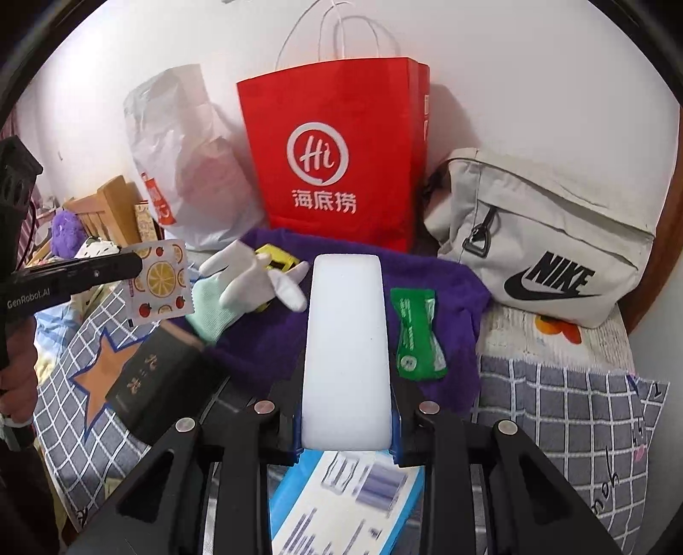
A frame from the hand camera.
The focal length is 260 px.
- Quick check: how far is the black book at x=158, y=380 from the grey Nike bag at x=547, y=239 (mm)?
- It comes to 424 millimetres.
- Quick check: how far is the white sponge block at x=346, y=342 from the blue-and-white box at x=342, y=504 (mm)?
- It comes to 121 millimetres.
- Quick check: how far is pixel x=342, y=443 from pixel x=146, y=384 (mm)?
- It comes to 222 millimetres.
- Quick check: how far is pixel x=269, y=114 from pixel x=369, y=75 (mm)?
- It comes to 140 millimetres.
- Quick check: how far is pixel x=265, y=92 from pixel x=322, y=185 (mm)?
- It comes to 150 millimetres.
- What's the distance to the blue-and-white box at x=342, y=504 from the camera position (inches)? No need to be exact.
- Roughly 5 inches.
